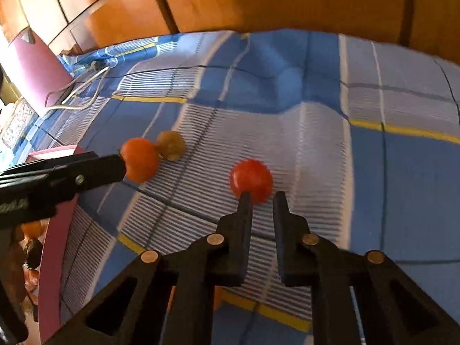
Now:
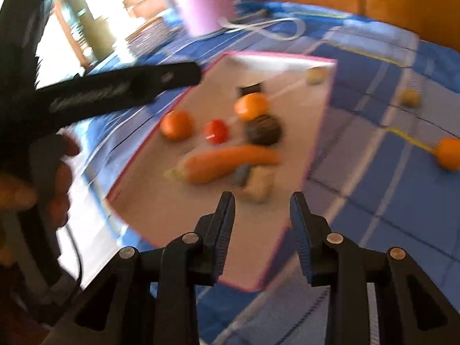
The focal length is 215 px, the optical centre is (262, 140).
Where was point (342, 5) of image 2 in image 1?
[150, 30]
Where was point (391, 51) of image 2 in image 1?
[176, 82]
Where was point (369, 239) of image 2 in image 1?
out of view
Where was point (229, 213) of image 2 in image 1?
on the gripper
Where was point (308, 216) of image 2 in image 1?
on the gripper
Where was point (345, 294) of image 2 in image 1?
on the gripper
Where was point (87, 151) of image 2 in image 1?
out of view
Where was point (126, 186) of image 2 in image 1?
out of view
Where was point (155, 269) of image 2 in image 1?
on the gripper
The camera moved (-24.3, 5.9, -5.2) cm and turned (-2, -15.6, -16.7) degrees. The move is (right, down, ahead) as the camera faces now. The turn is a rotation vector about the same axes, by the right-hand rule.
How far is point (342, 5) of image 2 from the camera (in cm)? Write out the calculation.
Match in image 1: (150, 30)
Lens distortion: too large to triangulate
Depth by eye ≈ 41.6 cm
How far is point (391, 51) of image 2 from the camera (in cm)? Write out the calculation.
Match in image 1: (176, 82)
Lens distortion: too large to triangulate
Depth by eye ≈ 30.6 cm
